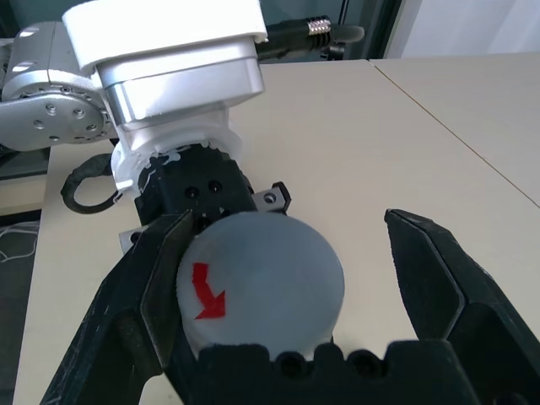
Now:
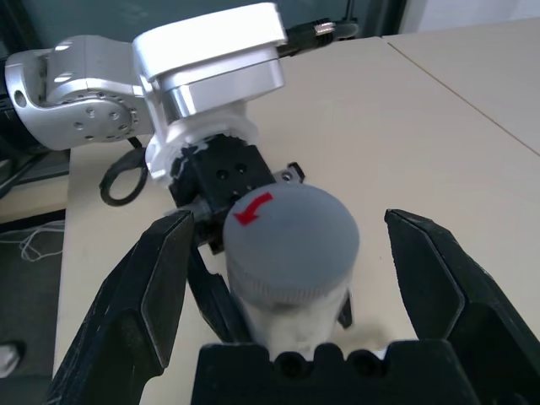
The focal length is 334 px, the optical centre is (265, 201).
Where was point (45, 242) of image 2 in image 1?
[12, 244]
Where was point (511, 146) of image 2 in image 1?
[488, 175]
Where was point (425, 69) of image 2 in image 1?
[409, 94]
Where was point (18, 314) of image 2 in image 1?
out of view
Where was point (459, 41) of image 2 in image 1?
[442, 70]
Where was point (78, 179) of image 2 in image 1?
[50, 183]
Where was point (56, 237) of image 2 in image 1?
[23, 239]
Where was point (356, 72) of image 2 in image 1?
[343, 93]
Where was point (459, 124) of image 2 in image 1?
[440, 150]
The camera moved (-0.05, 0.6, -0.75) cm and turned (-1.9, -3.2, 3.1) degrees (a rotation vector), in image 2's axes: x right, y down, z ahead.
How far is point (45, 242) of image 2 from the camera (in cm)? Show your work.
In image 1: (12, 244)
Lens distortion: small
Corrected for the turn = (12, 244) rotated by (1.9, 3.2, -3.1) degrees = (43, 244)
Parallax in x = 43 - 45 = -2 px, too small to triangulate
Depth ≈ 118.0 cm
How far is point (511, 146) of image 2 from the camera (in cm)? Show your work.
In image 1: (488, 175)
Lens distortion: small
Corrected for the turn = (488, 175) rotated by (1.9, 3.2, -3.1) degrees = (515, 149)
Parallax in x = 515 - 511 = 4 px, too small to triangulate
Depth ≈ 49.1 cm
